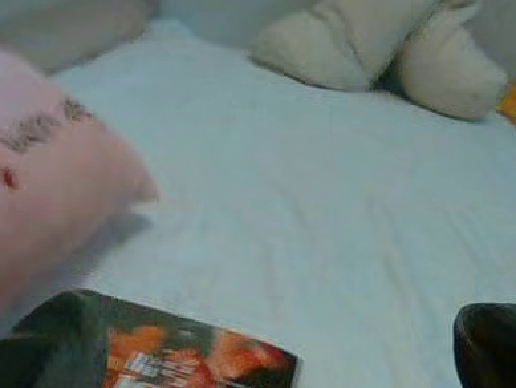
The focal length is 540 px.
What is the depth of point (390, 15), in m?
0.95
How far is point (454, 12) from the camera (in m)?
0.97
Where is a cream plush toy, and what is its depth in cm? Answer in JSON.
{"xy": [398, 9], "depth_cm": 94.4}
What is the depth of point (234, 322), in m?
0.36
